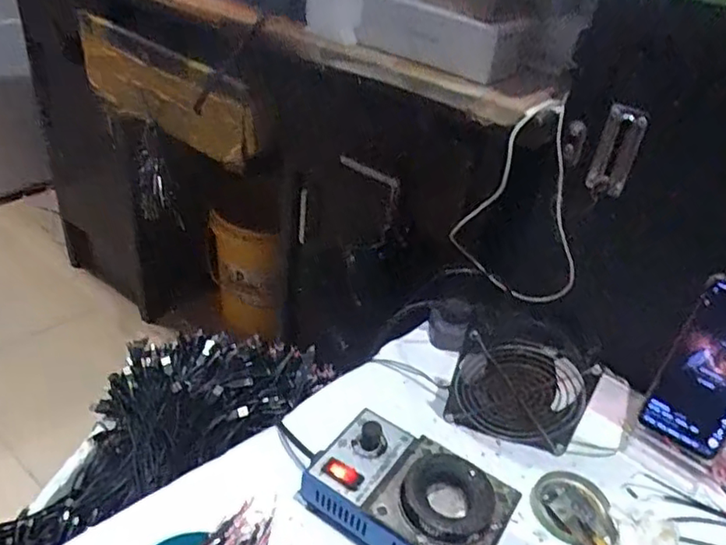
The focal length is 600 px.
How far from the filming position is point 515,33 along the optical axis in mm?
604

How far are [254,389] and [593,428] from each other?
45.5 centimetres

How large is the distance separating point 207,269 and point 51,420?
1.822 ft

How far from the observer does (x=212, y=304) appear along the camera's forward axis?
1.413 m

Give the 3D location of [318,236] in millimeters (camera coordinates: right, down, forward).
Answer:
(-88, -72, 1190)

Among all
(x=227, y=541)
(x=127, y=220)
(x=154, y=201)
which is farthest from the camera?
(x=127, y=220)

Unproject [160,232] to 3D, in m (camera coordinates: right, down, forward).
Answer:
(-0.428, -0.085, 1.265)

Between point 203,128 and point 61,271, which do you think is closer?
point 203,128

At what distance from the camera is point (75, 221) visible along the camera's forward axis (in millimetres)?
1378

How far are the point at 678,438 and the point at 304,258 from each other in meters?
0.815

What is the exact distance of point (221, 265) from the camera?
4.209 ft

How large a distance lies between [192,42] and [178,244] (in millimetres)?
530

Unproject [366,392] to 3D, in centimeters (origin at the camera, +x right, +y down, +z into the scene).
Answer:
(0.4, 12.3, 60.9)

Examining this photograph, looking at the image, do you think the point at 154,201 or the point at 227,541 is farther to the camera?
the point at 154,201

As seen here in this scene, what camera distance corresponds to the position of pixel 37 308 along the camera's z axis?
1.463 metres

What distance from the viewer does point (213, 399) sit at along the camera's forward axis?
0.835 meters

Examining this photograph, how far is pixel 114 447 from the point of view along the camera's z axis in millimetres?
827

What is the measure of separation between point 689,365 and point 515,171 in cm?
24.5

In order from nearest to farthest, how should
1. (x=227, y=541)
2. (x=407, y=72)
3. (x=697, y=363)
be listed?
(x=227, y=541), (x=697, y=363), (x=407, y=72)

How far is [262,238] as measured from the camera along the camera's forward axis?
120.0 cm

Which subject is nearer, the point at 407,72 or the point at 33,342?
the point at 407,72

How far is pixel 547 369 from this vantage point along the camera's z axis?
52.6 centimetres

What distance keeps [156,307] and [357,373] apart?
0.966 meters
